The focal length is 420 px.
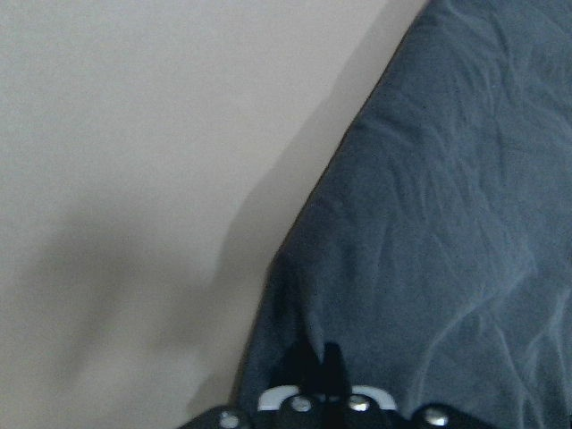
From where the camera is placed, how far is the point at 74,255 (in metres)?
0.131

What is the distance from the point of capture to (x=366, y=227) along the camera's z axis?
0.183m

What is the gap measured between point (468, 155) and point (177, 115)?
155 mm

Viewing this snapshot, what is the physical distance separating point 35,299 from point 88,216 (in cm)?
2.9

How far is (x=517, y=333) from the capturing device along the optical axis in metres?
0.231

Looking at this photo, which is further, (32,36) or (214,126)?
(214,126)

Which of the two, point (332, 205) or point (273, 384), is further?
point (332, 205)

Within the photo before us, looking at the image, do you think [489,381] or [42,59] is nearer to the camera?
[42,59]

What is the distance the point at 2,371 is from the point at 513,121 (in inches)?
10.64

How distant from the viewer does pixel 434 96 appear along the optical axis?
20.9cm

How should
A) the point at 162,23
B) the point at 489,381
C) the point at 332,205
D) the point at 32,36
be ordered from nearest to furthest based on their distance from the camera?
the point at 32,36 → the point at 162,23 → the point at 332,205 → the point at 489,381

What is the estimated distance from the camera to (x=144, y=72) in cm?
14.5

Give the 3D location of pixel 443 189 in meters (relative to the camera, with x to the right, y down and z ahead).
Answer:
(0.079, -0.014, 0.208)

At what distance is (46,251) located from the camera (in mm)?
127

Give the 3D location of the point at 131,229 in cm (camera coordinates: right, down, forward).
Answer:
(-5.2, 0.4, 14.1)

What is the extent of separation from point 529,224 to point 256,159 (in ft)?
0.585

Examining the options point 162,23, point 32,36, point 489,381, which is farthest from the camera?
point 489,381

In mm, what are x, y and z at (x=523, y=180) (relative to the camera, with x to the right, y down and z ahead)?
(141, -22, 247)

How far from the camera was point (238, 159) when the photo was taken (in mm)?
164

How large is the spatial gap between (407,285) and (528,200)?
113mm

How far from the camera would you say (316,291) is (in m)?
0.165

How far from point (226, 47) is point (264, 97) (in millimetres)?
24

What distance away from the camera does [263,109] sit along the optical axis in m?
0.171
